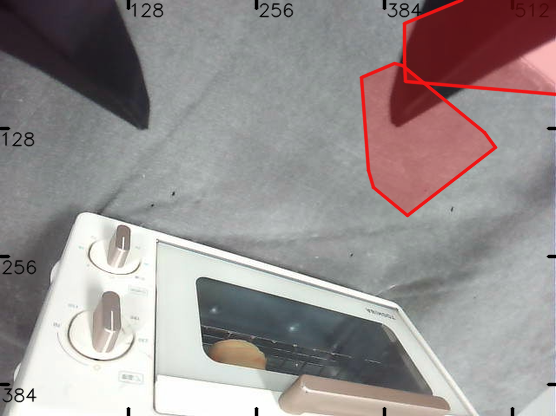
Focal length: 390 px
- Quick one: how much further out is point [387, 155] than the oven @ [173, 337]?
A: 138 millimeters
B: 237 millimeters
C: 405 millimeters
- A
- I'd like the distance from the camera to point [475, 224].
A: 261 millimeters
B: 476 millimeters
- B
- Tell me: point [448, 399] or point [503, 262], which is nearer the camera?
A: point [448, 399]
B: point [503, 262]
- A
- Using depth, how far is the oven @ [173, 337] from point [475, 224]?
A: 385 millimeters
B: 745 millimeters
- A
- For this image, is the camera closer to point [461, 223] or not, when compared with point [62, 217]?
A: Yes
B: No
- B
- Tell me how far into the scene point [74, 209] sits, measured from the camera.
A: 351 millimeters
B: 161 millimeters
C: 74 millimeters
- A
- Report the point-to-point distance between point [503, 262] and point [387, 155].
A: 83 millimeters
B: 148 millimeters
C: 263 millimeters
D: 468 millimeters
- C
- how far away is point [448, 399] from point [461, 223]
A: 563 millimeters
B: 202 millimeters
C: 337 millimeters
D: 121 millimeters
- B
